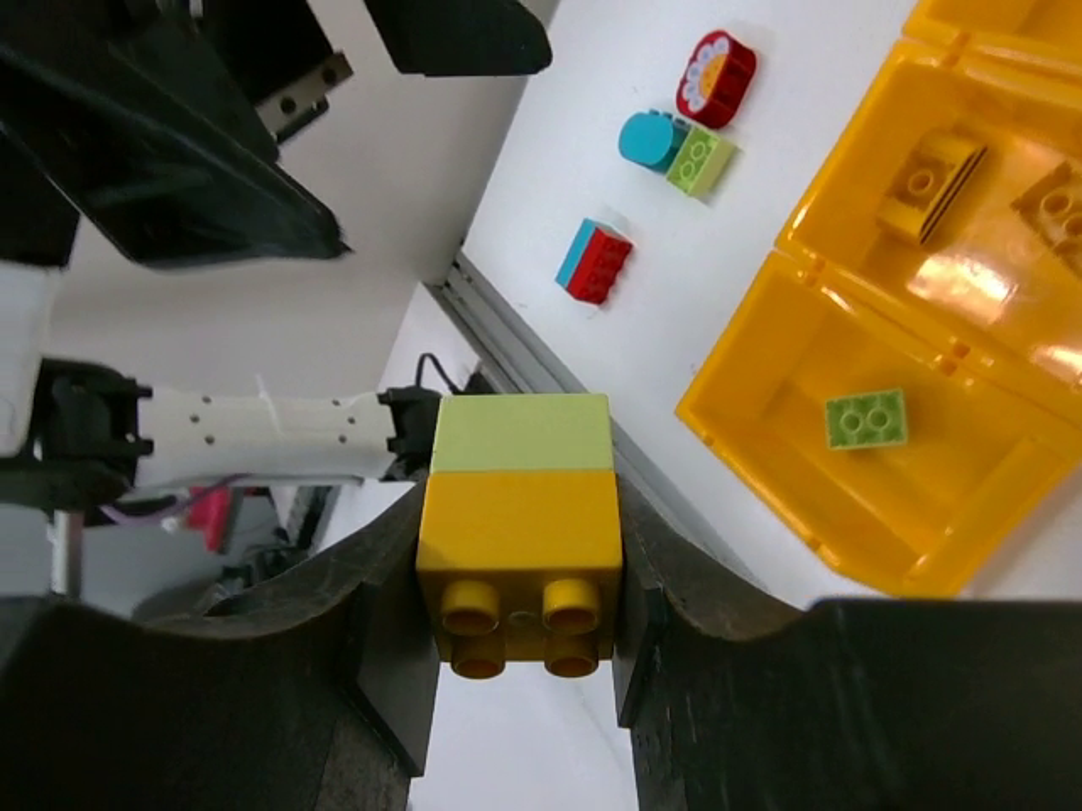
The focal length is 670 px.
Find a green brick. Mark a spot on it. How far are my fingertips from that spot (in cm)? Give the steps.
Where the fingertips would meet: at (529, 486), depth ≈ 14.9 cm
Green brick: at (868, 419), depth ≈ 38.7 cm
Forward = object depth - fingertip depth = 38.7 - 14.9 = 23.8 cm
Right of the fingertips ≈ 18.9 cm
Down from the fingertips ≈ -0.8 cm
Total distance = √(forward² + right² + down²) = √(23.8² + 18.9² + (-0.8)²) = 30.4 cm
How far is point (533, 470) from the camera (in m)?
0.113
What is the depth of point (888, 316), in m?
0.329
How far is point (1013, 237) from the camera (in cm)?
35.4
